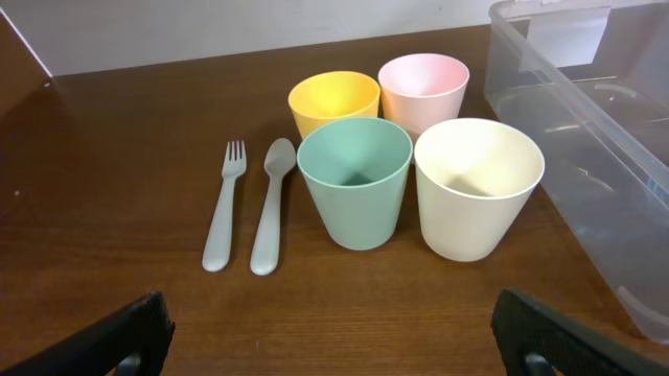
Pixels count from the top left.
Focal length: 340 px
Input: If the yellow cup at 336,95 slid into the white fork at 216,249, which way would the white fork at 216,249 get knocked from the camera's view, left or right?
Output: Left.
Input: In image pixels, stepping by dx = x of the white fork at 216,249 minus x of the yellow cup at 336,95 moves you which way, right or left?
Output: Left.
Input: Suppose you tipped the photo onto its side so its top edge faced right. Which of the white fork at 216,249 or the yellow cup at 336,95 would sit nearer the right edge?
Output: The yellow cup.
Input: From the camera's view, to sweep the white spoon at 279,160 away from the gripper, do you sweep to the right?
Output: No.
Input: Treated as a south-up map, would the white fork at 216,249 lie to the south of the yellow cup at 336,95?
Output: No.
